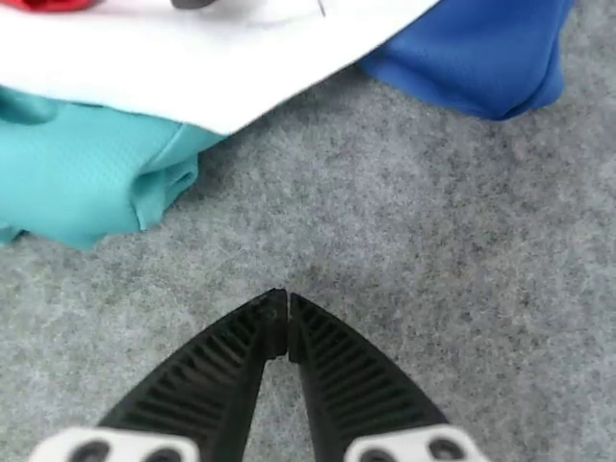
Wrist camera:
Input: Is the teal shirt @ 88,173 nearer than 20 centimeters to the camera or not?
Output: Yes
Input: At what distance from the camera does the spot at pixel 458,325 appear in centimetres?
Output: 14.1
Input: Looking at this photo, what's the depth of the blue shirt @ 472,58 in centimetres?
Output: 13.0
